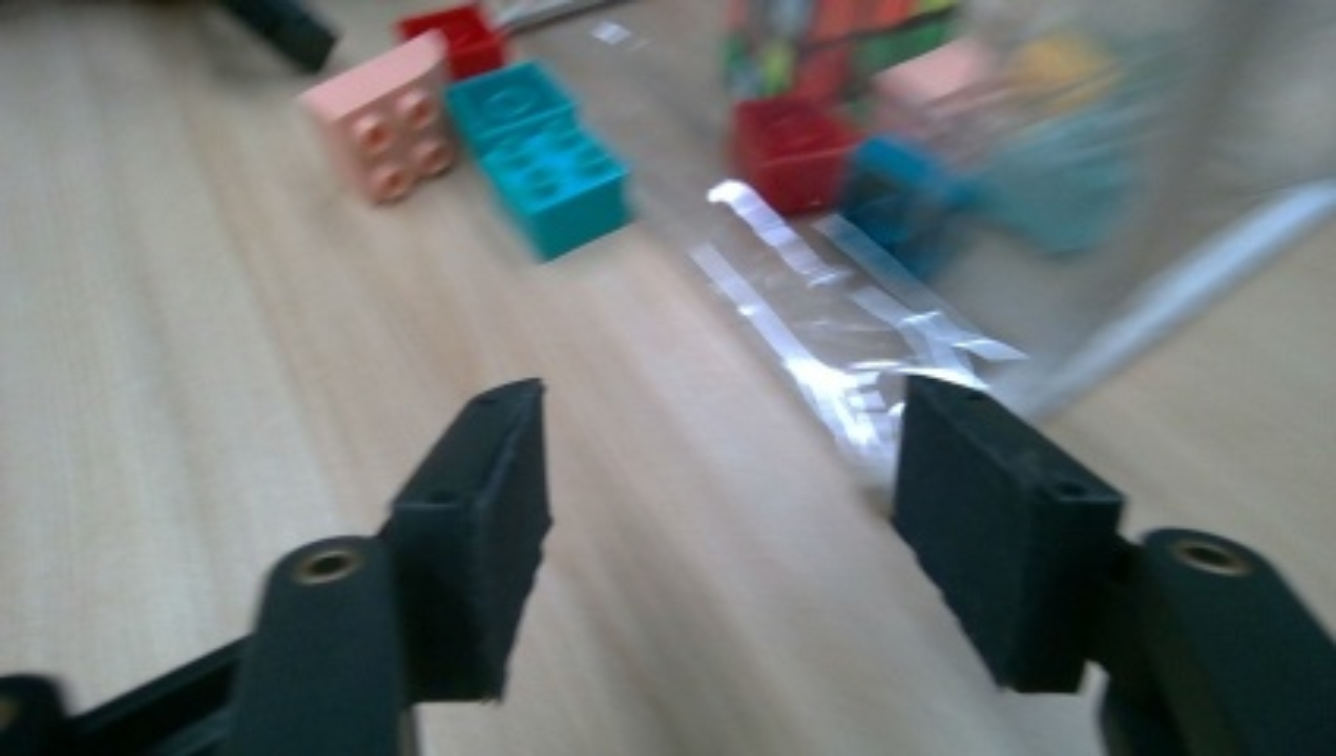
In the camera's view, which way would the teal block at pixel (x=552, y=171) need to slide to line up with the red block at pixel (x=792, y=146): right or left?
right
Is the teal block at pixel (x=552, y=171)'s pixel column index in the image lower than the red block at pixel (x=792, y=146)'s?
yes
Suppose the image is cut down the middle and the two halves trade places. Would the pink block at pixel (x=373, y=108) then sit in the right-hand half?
yes
